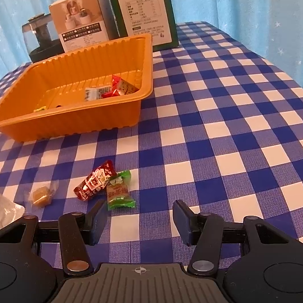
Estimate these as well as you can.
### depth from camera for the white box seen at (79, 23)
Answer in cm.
Depth: 45.9 cm.

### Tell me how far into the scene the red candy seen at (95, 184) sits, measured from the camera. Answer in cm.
About 21.1 cm.

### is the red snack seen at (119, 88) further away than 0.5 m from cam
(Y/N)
N.

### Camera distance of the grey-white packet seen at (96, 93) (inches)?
That's 12.6 in.

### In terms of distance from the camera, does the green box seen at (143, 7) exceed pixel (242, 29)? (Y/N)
N.

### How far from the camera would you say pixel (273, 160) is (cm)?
Close to 20.7 cm.

